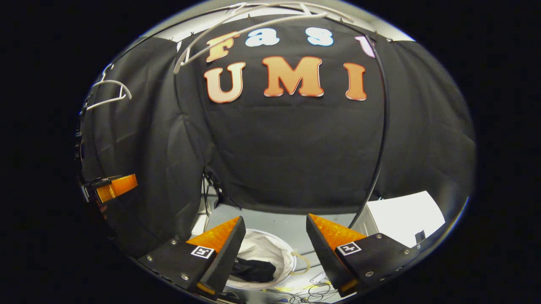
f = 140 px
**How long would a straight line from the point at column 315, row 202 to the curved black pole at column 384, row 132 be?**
92.4 cm

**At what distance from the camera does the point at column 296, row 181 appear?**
101.6 cm

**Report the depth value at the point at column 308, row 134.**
86.4 cm

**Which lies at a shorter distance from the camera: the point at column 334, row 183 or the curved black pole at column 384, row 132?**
the curved black pole at column 384, row 132

